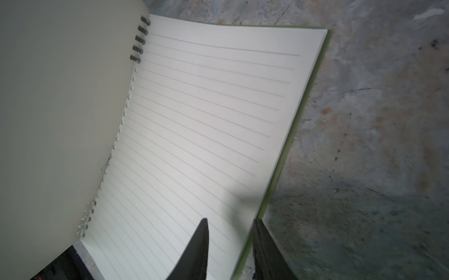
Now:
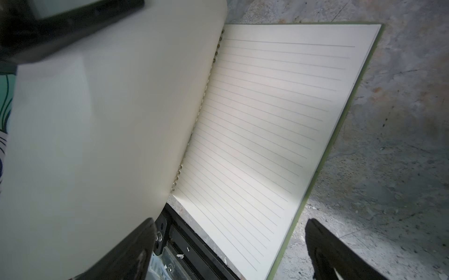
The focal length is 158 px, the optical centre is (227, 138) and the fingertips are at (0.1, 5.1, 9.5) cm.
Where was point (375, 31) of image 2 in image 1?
[321, 38]
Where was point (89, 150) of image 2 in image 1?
out of view
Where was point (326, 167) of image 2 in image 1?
[269, 213]
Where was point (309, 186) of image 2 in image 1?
[247, 241]
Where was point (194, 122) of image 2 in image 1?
[114, 141]
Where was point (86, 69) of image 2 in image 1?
out of view
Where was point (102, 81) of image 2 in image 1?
out of view
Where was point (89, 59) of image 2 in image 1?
out of view
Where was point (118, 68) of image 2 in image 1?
out of view
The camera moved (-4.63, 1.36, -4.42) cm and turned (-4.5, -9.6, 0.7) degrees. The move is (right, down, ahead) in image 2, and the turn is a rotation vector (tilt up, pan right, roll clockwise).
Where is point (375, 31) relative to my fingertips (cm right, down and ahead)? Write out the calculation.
Match in image 1: (321, 38)
Lens distortion: small
With the camera's turn undone = (321, 38) rotated by (4.5, 9.6, -0.7) degrees = (367, 3)
Disparity in y = 3 - 31 = -28 px
Pixels from centre = 3 - 138 = -135 px
Depth = (focal length · move down - pixels from centre · move ahead) / disparity = (158 · 1.36 - (-135) · (-4.42)) / (-28) = (214.88 - 596.7) / (-28) = -381.82 / (-28) = 13.6 cm
Right of the camera ≈ 12.7 cm
Down from the camera ≈ -8.7 cm
Offset = (right, down, depth) - fingertips = (12.7, -8.7, 13.6) - (0.1, 5.1, 9.5) = (12.6, -13.8, 4.1) cm
Between the fingers? no
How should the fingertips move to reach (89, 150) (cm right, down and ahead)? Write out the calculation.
Match in image 1: out of view, so can't triangulate
Depth by eye ≈ 11.4 cm
Right of the camera = (x - centre x) · depth / focal length = (89 - 227) · 11.4 / 158 = -10.0 cm
Down from the camera = (y - centre y) · depth / focal length = (150 - 138) · 11.4 / 158 = 0.9 cm
Offset = (right, down, depth) - fingertips = (-10.0, 0.9, 11.4) - (0.1, 5.1, 9.5) = (-10.1, -4.2, 1.9) cm
Between the fingers? no
